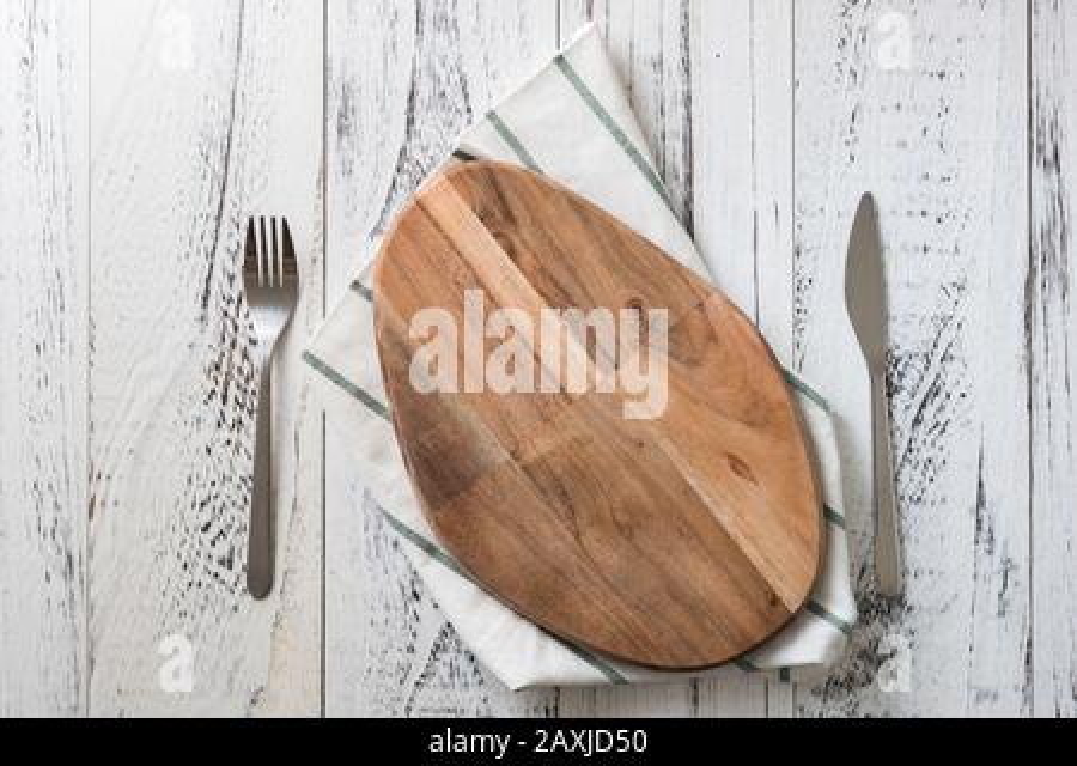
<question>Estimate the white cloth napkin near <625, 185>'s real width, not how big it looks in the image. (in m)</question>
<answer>0.32 meters or so.</answer>
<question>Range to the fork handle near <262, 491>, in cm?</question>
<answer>Depth: 108 centimeters.</answer>
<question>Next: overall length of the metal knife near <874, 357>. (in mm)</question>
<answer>Probably 222 millimeters.</answer>
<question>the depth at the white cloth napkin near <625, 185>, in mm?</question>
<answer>It's about 1086 millimeters away.</answer>
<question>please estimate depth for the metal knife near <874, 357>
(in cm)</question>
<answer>110 centimeters, roughly.</answer>
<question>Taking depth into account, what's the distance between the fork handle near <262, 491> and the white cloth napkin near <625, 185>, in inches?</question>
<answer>Around 10 inches, point to point.</answer>
